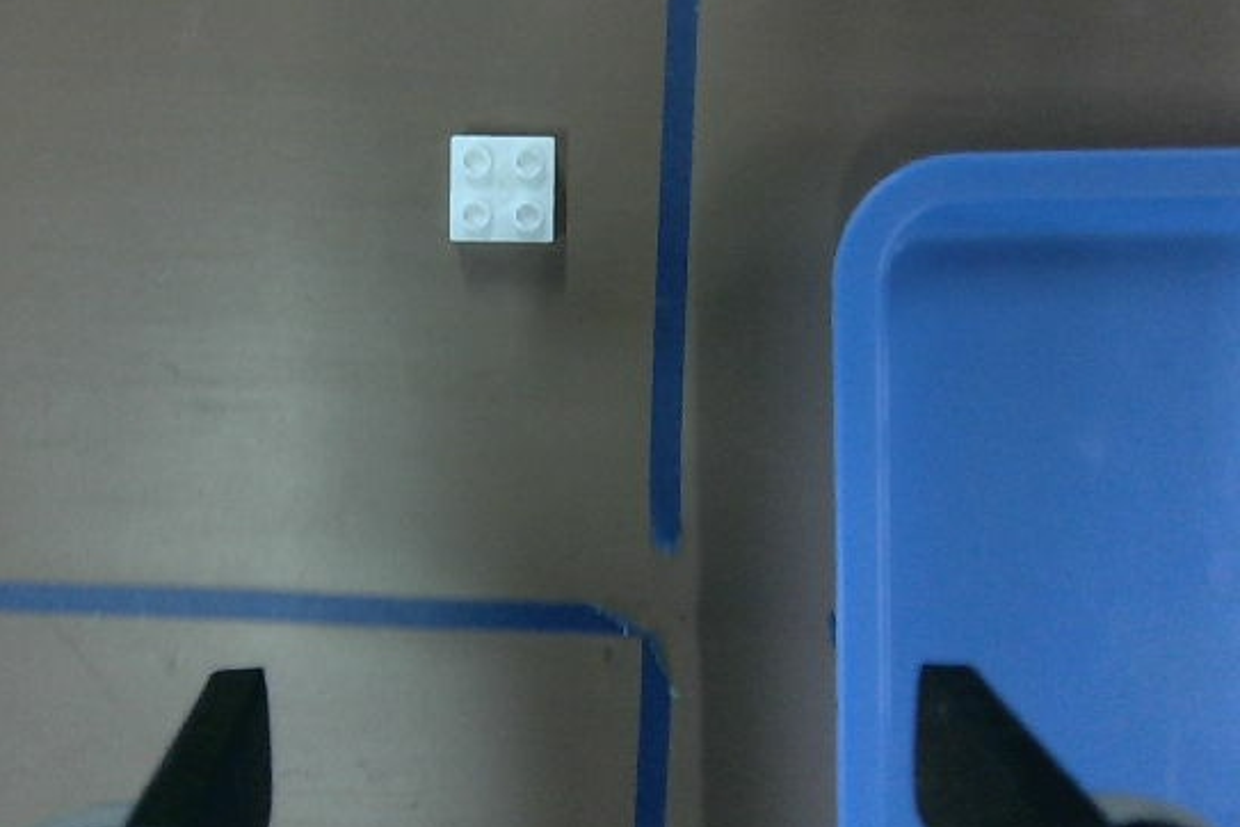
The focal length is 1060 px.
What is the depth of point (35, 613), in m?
0.354
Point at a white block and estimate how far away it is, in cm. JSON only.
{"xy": [501, 177], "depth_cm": 32.6}
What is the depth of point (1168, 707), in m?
0.351
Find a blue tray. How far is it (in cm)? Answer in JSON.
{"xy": [1040, 304], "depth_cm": 34.3}
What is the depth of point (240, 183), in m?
0.345
